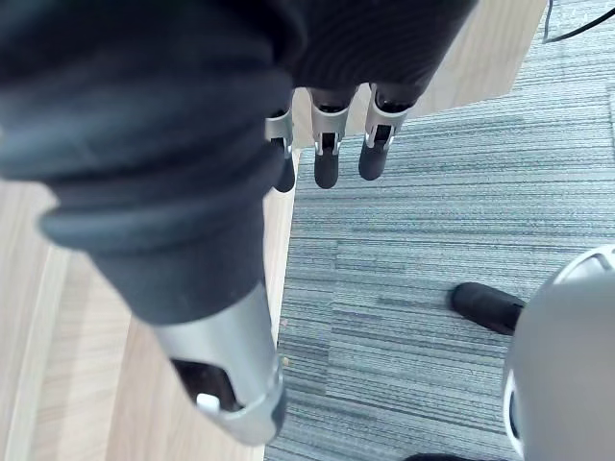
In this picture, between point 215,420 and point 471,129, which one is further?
point 471,129

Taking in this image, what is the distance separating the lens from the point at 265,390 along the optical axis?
6.5cm

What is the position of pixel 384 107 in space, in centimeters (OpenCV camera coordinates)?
(4.0, -6.2, 13.5)

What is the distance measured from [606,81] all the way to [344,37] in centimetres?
74.4

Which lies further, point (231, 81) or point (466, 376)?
point (466, 376)

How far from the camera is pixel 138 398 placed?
26.19 inches

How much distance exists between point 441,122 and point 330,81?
0.64 m

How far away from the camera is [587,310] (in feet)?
0.40

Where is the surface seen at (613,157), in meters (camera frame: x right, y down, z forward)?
(0.536, -0.144, 0.485)

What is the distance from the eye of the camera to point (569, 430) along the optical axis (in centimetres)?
11.7

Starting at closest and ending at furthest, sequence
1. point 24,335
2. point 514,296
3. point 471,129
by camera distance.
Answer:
1. point 24,335
2. point 514,296
3. point 471,129

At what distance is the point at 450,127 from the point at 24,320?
71.2 centimetres

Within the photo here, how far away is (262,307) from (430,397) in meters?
0.59

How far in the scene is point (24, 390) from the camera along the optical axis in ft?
0.77

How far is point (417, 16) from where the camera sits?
6.0 cm

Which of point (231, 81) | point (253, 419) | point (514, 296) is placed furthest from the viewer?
point (514, 296)

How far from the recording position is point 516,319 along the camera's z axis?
45.3 centimetres

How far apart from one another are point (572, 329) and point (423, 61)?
0.13m

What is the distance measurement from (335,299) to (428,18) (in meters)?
0.59

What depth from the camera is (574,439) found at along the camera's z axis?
0.12m

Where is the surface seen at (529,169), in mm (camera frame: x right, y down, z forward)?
(422, -132, 531)

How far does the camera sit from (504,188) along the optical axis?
542 millimetres

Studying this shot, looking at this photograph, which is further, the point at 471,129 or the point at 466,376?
the point at 471,129
